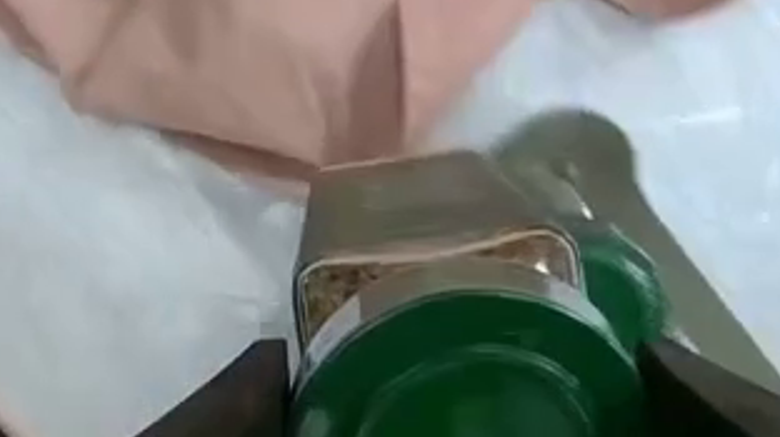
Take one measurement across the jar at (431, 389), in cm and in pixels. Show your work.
True span ≈ 3.9 cm
Edges: (298, 389), (638, 389)
Span in pixels = 638 - 298 = 340 px
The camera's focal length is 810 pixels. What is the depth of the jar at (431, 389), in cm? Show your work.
Distance from the camera = focal length * true span / span in pixels = 810 * 3.9 / 340 = 9.3 cm
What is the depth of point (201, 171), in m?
0.31
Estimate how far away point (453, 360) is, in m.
0.09
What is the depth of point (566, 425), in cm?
9.3
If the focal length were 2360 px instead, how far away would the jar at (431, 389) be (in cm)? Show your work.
Distance from the camera = focal length * true span / span in pixels = 2360 * 3.9 / 340 = 27.1 cm
